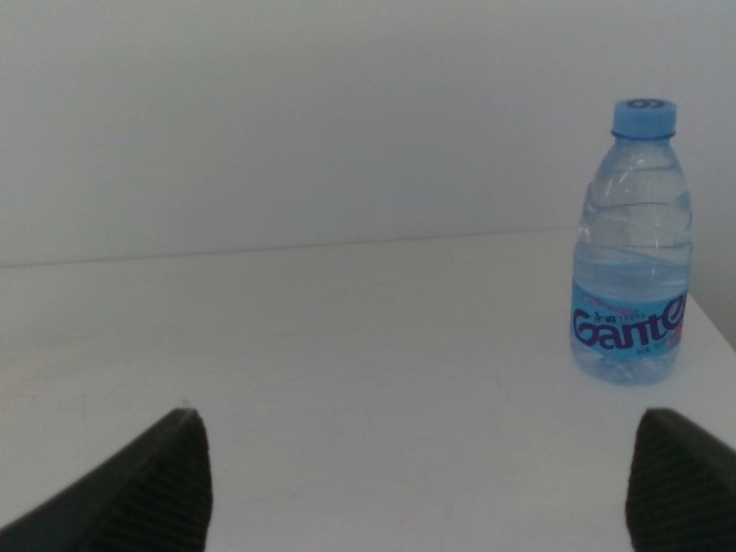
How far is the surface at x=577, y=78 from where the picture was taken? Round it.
The distance from the camera to the surface at x=577, y=78 is 55 cm.
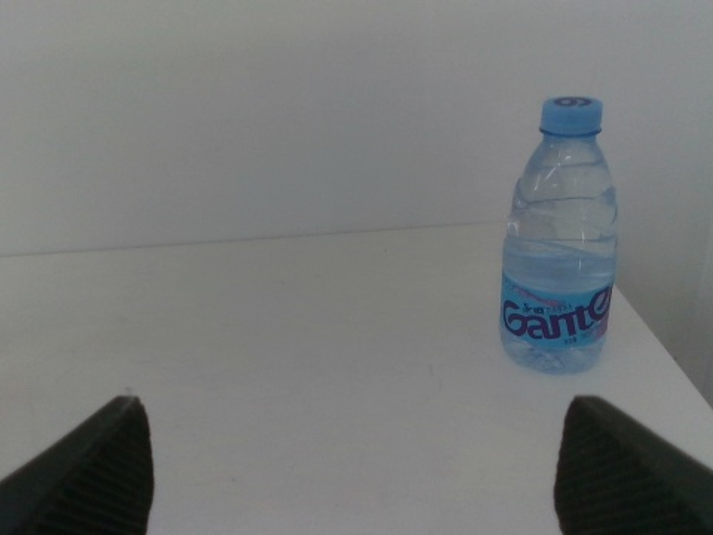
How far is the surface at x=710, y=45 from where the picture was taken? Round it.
The distance from the camera to the surface at x=710, y=45 is 57 cm.
